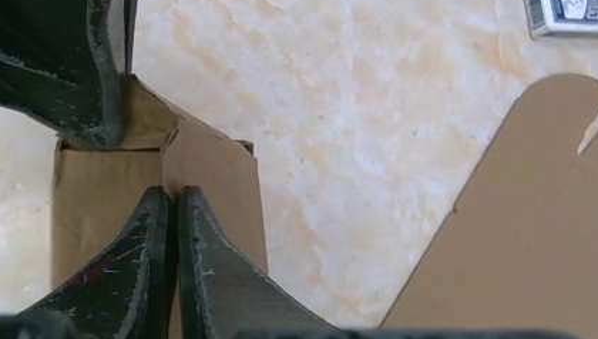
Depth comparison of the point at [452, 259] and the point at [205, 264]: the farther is the point at [452, 259].
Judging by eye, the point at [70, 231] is seven inches from the camera.
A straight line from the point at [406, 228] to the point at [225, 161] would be ten inches long.
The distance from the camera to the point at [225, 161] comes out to seven inches.
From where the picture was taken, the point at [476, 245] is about seventeen inches away.
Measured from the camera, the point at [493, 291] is seventeen inches away.
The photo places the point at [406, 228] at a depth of seventeen inches.
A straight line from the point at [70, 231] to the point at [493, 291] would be thirteen inches long.
